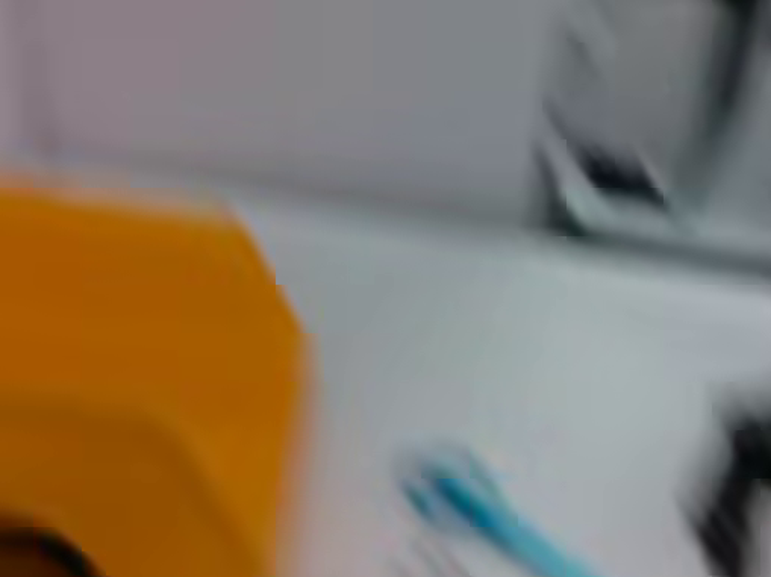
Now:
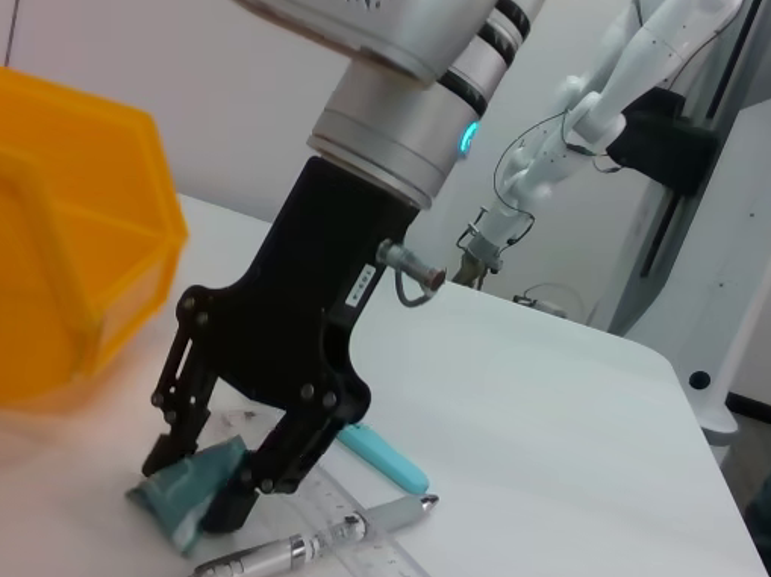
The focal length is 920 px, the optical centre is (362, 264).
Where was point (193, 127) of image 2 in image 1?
[203, 54]
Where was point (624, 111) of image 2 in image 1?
out of view
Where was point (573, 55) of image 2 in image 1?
out of view
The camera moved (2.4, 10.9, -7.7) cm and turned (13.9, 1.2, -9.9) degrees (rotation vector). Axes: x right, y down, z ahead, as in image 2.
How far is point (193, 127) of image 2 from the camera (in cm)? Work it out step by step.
Match in image 1: (203, 54)
Lens distortion: small
With the camera's turn undone = (203, 54) rotated by (-13.9, -1.2, 9.9) degrees = (206, 254)
Shift in y = 254 - 127 = 127 px
Pixels from centre = 254 - 264 = -10 px
Depth = (focal length * move down - pixels from centre * move ahead) / shift = (920 * 10.9 - (-10) * (-7.7)) / 127 = (10028 - 77) / 127 = 9951 / 127 = 78.4 cm
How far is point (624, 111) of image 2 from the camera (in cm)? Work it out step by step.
Match in image 1: out of view, so can't triangulate
Depth by eye ~ 190.8 cm
